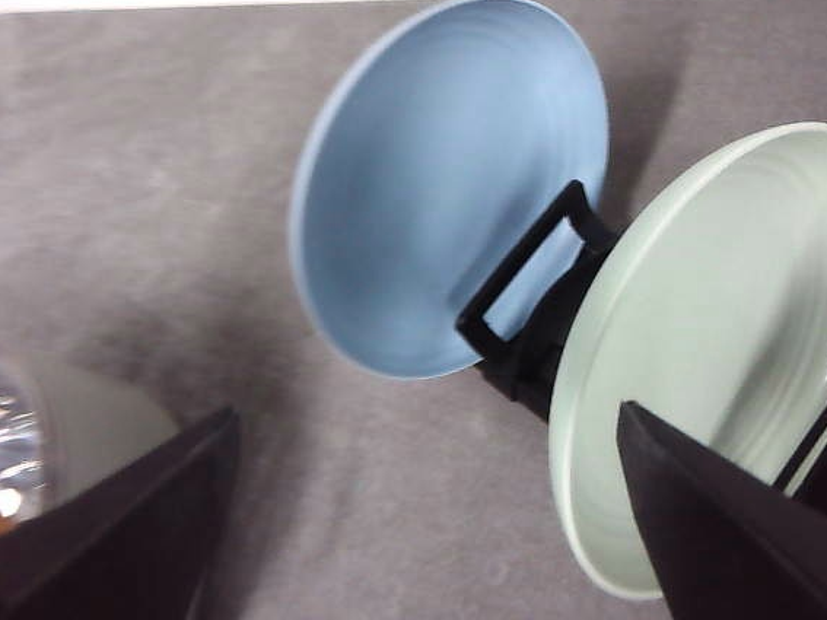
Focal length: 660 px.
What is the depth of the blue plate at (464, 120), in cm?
31.9
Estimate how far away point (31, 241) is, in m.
0.599
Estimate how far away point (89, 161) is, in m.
0.623
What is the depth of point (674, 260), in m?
0.249
